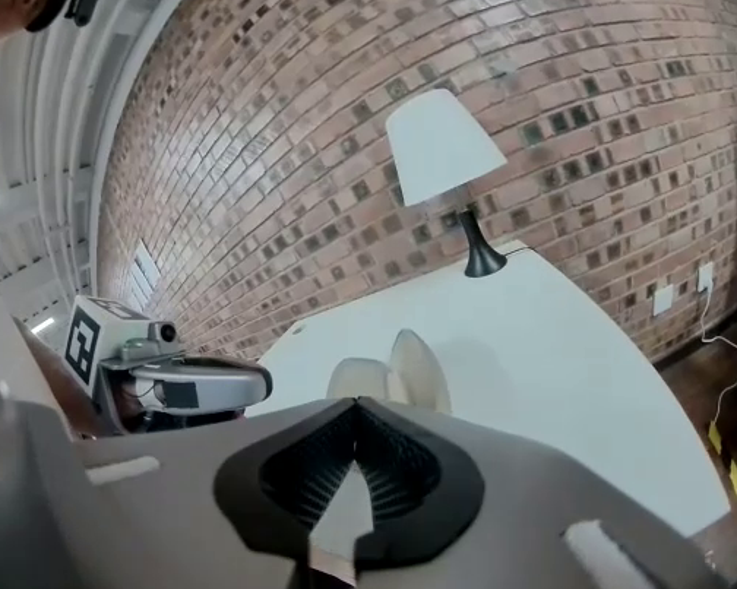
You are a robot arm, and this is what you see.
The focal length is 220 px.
* **the spot at pixel (195,295) depth beyond the spot at pixel (528,250) (cm):** 60.2
* **the spot at pixel (196,256) depth beyond the spot at pixel (515,278) (cm):** 51.4
* **the spot at pixel (214,133) depth beyond the spot at pixel (423,174) (cm):** 23.8
* **distance the spot at pixel (515,278) to the spot at pixel (196,256) (cm):** 121.7
* **measured depth of the spot at pixel (503,107) (cm):** 37.6
